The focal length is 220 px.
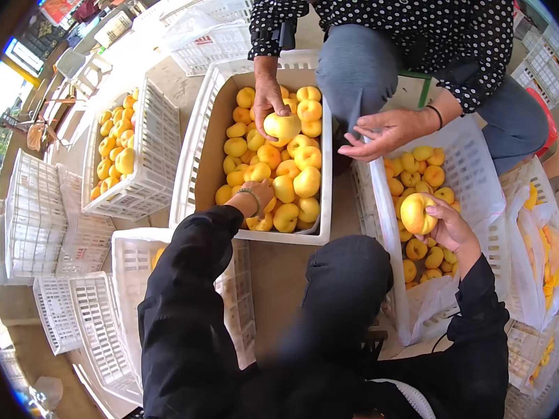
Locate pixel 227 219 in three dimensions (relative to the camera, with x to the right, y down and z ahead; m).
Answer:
(-0.083, 0.016, 0.336)

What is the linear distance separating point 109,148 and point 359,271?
897 millimetres

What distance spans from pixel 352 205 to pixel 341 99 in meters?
0.406

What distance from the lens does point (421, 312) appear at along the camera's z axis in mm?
333

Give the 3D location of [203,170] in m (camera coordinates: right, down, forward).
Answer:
(-0.204, -0.104, 0.545)

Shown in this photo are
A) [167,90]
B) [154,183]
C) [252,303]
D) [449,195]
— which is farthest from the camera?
[167,90]

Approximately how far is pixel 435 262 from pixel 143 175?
0.925m

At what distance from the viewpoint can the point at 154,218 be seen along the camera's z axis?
0.812 m

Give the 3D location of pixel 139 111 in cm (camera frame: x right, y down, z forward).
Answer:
(-47.3, -32.9, 55.0)

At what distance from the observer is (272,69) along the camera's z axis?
0.398 meters

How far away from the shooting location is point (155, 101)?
68.0cm

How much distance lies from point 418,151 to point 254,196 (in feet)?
1.681

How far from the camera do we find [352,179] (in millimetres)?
667

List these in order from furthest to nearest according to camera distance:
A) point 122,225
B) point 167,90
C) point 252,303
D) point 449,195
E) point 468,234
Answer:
1. point 167,90
2. point 122,225
3. point 252,303
4. point 449,195
5. point 468,234

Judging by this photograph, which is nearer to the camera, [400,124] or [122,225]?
[400,124]

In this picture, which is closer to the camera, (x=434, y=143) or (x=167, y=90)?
(x=434, y=143)

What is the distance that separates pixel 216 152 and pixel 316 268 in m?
0.455

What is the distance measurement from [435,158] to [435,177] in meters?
0.060

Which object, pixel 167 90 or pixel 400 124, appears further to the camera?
pixel 167 90

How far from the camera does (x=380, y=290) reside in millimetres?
286

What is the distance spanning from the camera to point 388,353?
55.2 cm

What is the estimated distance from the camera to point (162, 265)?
0.238 metres

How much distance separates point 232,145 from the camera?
0.621m
